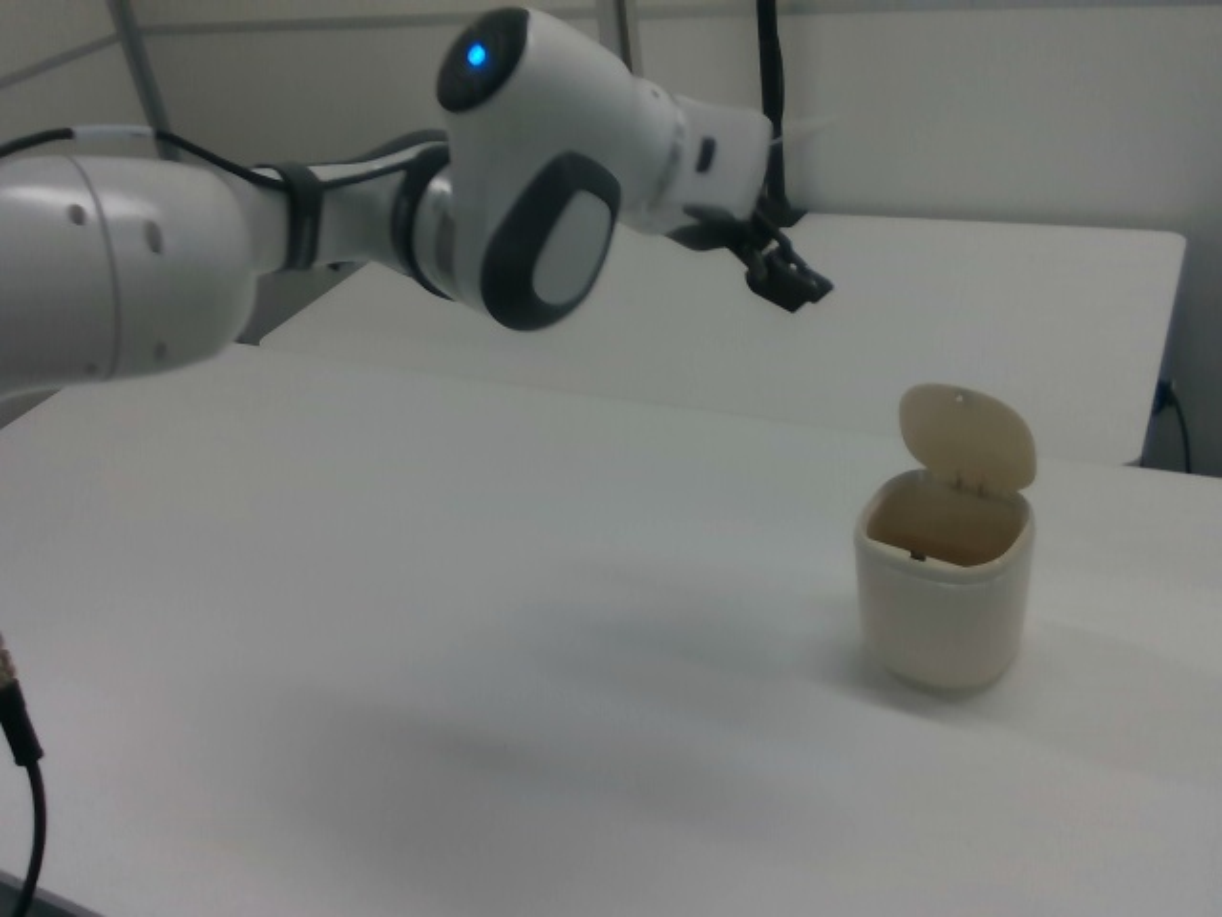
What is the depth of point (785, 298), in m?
0.84
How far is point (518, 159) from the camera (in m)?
0.67
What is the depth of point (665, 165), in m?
0.73
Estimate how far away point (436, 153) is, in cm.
74.0
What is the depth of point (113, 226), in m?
0.53
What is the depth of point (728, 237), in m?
0.81
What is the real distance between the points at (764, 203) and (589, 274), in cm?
25.9
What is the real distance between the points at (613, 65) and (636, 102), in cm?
2.6
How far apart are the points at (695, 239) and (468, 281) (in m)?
0.19
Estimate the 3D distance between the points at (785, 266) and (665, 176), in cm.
13.0
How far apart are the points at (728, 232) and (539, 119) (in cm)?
19.4
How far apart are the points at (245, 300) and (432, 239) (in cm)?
15.6
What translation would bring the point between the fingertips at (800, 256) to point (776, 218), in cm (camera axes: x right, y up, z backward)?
-1.8, 3.2, -1.0
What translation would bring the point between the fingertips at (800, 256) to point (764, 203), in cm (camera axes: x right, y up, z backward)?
-3.0, 4.0, 1.0
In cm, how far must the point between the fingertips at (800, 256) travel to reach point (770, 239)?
8.5
